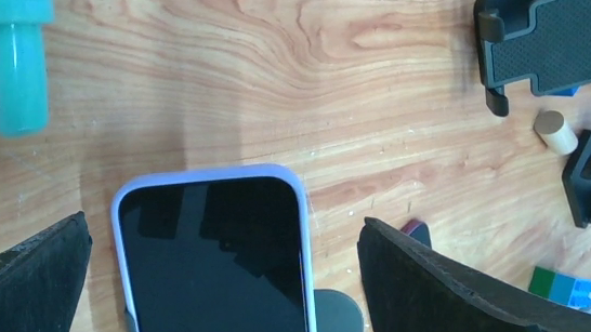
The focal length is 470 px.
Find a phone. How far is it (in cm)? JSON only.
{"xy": [211, 228], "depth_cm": 18.0}
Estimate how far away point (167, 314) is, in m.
0.189
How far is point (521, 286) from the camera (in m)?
0.492
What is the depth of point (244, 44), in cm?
22.4
